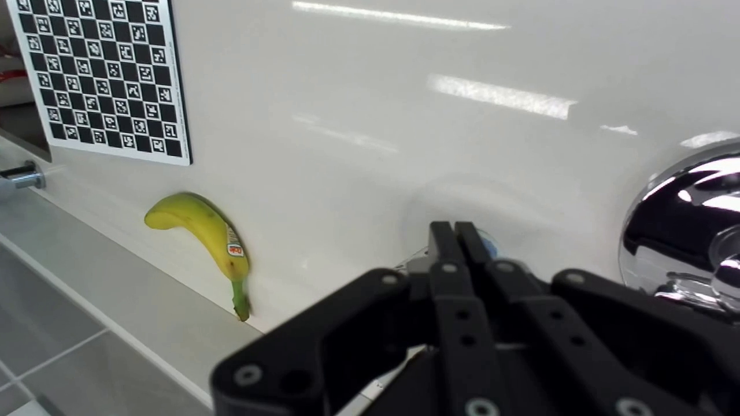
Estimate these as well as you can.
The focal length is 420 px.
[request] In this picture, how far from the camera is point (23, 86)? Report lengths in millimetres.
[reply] roughly 925 mm
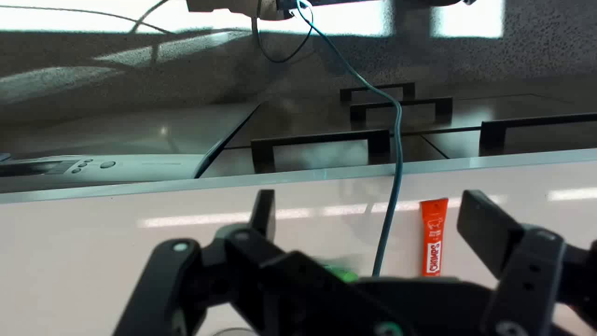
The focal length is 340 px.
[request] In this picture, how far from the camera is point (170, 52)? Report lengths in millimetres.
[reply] roughly 1217 mm
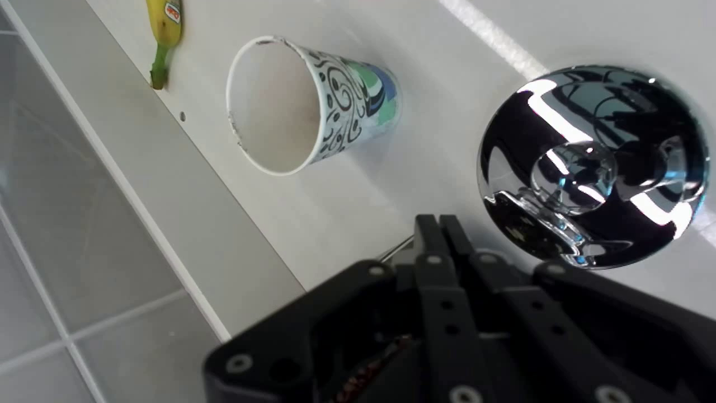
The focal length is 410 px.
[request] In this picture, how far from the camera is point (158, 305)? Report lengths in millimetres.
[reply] roughly 385 mm
